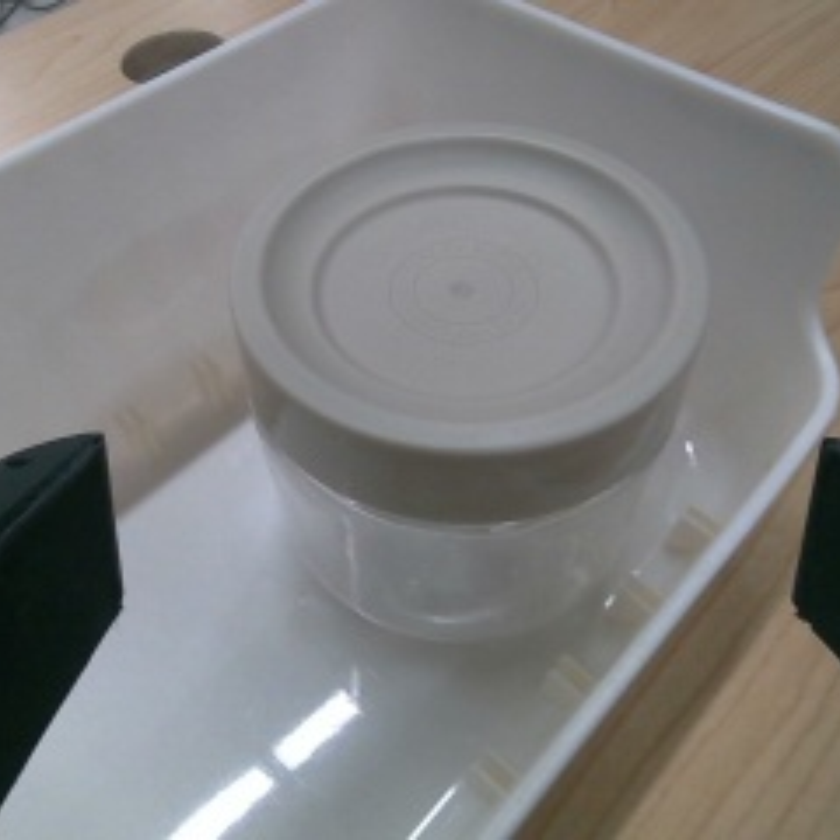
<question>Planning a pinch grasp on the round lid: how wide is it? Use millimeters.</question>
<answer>That'd be about 72 mm.</answer>
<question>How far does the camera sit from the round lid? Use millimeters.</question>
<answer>132 mm or so.</answer>
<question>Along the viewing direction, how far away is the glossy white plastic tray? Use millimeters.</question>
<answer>The glossy white plastic tray sits about 163 mm away.</answer>
